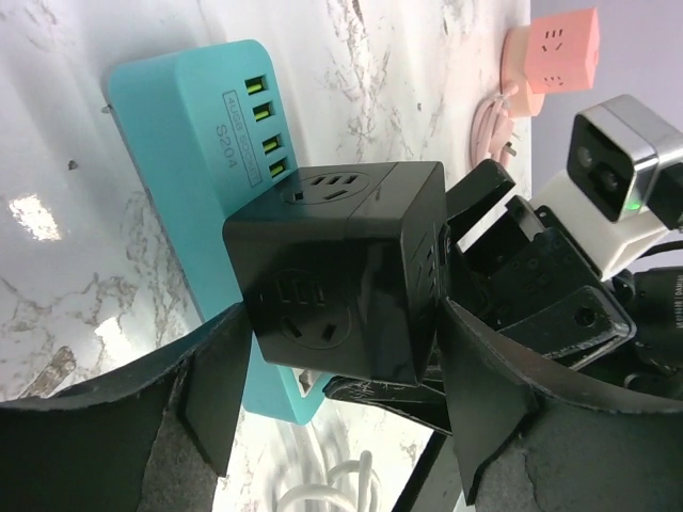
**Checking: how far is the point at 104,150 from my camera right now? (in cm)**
14.0

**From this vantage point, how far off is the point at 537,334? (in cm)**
17.7

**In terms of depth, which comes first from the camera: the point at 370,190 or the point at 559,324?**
point at 370,190

